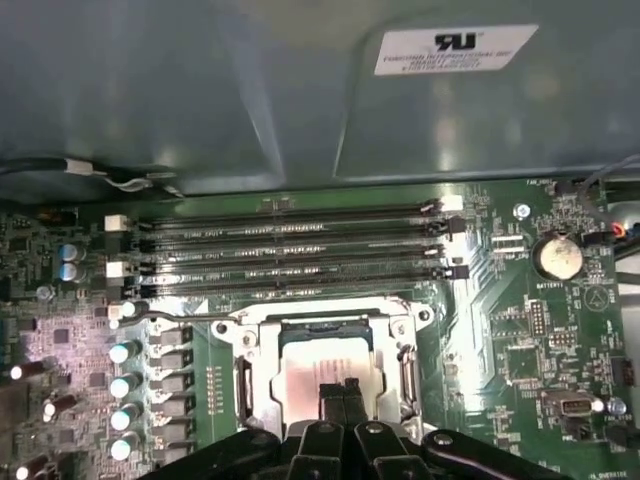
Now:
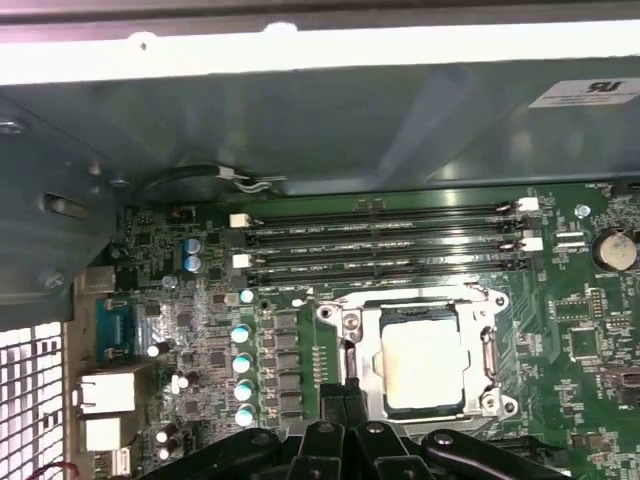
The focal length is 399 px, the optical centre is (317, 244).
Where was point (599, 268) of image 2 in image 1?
[541, 277]
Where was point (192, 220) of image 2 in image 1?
[74, 223]
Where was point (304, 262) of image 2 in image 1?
[199, 270]
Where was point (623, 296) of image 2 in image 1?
[569, 309]
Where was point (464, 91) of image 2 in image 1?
[266, 49]
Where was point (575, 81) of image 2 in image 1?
[408, 32]
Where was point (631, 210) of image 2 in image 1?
[579, 210]
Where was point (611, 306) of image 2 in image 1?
[554, 321]
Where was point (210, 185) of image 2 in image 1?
[74, 182]
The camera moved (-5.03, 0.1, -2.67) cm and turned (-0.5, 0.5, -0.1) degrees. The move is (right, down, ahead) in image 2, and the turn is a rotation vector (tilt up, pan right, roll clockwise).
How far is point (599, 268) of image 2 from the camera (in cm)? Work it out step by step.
Same point in image 1: (541, 277)
Lens distortion: small
Corrected for the turn = (541, 277) rotated by (0.5, -0.5, 0.1) degrees = (536, 274)
Shift in x = 536 − 599 = -63 px
Pixels from centre = 536 − 317 = 219 px
Depth = (focal length × move right − pixels from centre × move ahead) ÷ shift = (399 × (-5.03) − 219 × (-2.67)) ÷ (-63) = (-2006.97 − (-584.73)) ÷ (-63) = -1422.24 ÷ (-63) = 22.6 cm
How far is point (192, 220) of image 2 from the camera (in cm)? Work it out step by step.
Same point in image 1: (74, 223)
Lens distortion: small
Corrected for the turn = (74, 223) rotated by (0.5, -0.5, 0.1) degrees = (69, 219)
Shift in x = 69 − 192 = -123 px
Pixels from centre = 69 − 317 = -248 px
Depth = (focal length × move right − pixels from centre × move ahead) ÷ shift = (399 × (-5.03) − (-248) × (-2.67)) ÷ (-123) = (-2006.97 − 662.16) ÷ (-123) = -2669.13 ÷ (-123) = 21.7 cm
